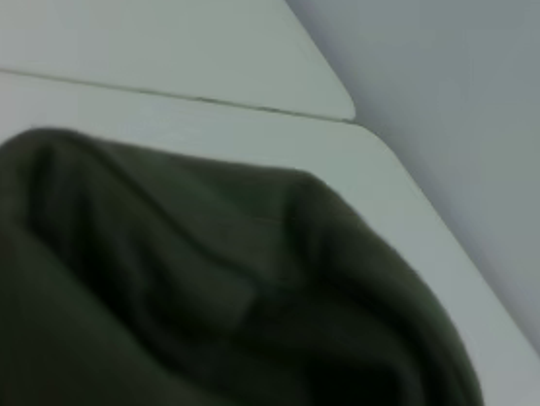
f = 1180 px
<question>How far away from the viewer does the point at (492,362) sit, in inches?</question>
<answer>24 in</answer>
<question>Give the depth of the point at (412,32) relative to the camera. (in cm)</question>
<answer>70 cm</answer>
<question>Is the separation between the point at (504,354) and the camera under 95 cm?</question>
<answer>yes</answer>
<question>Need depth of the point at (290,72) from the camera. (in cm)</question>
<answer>67 cm</answer>
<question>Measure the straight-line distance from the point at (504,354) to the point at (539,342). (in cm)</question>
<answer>4 cm</answer>
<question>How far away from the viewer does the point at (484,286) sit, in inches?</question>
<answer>26 in</answer>
